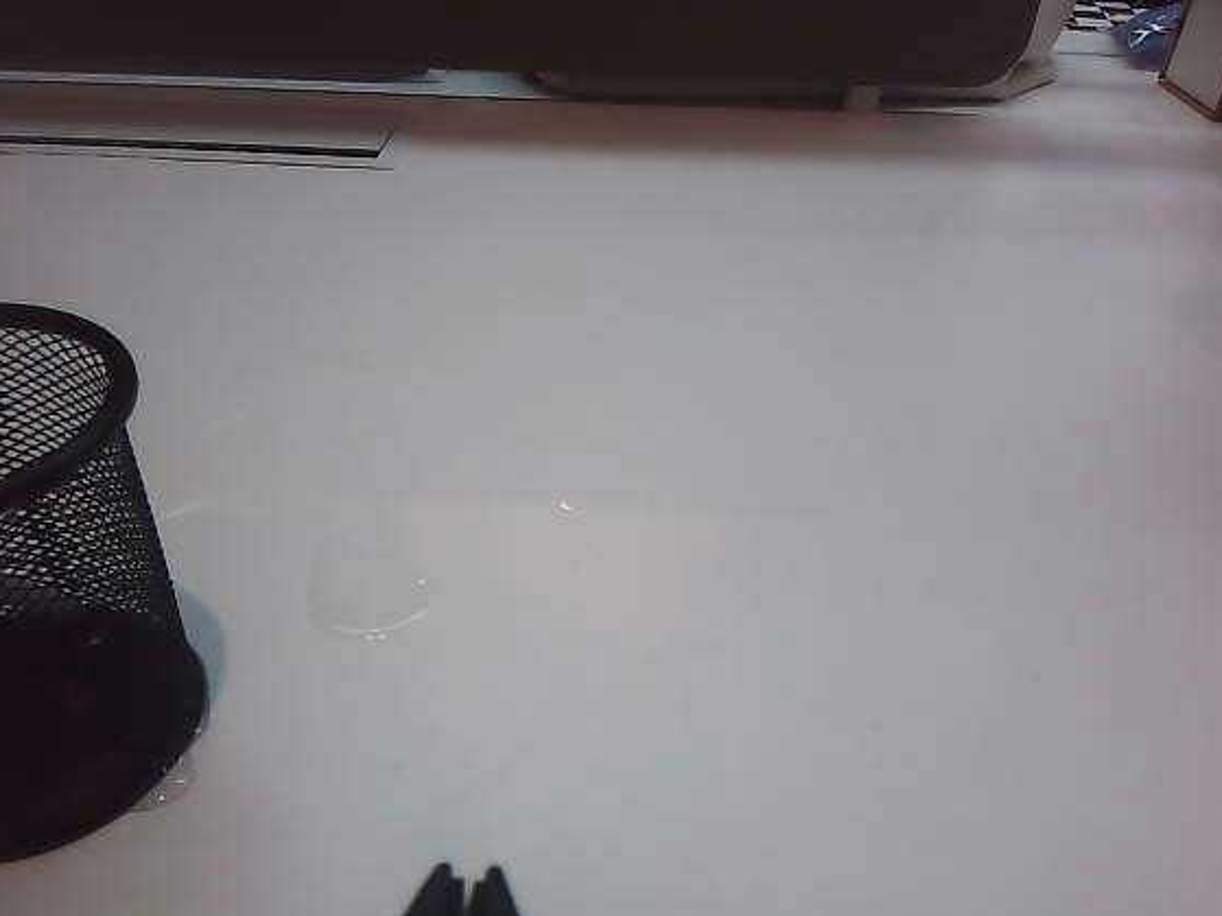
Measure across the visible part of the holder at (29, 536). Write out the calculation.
True size ~ 12.8 cm
Edge pixels: (29, 307), (29, 855)
Size in the image = 855 - 307 = 548 px
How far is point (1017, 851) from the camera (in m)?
0.238
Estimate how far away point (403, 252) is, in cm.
50.8
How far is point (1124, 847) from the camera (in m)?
0.240
